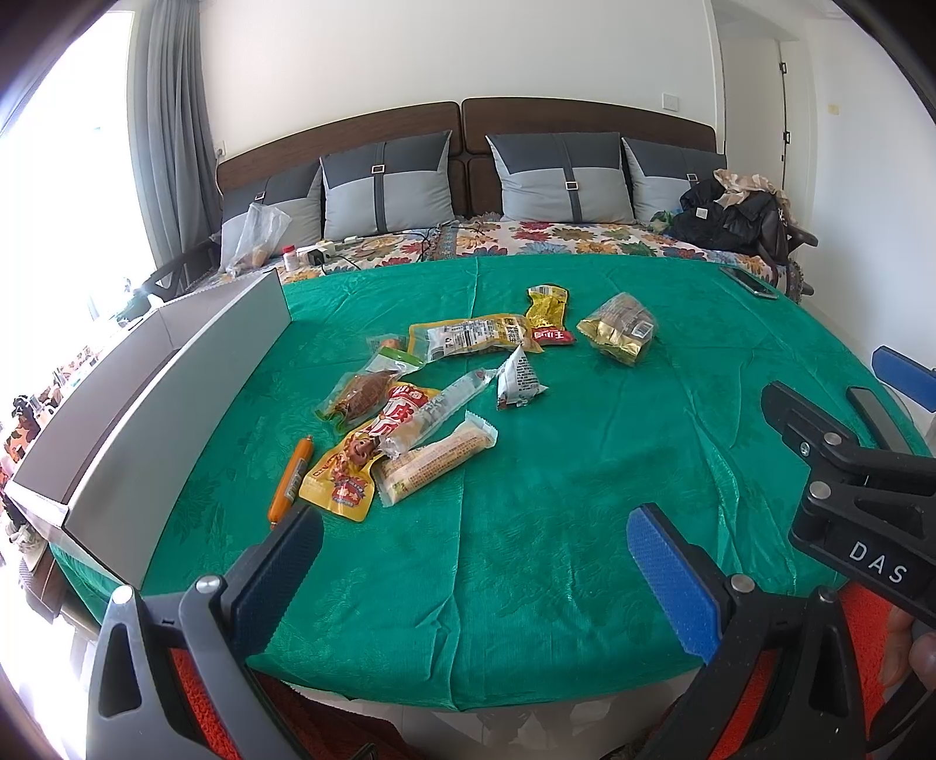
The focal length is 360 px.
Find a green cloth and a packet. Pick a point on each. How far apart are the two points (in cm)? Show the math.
Green cloth: at (498, 587), depth ≈ 20.5 cm
Packet: at (401, 476), depth ≈ 27.1 cm
Difference in the image plane ≈ 9.3 cm
Depth difference = 27.1 - 20.5 = 6.6 cm
Straight-line distance = sqrt(difference in the image plane^2 + depth difference^2) = sqrt(9.3^2 + 6.6^2) = 11.4 cm
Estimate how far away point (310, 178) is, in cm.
125.9
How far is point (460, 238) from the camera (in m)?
1.123
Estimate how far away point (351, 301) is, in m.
0.594
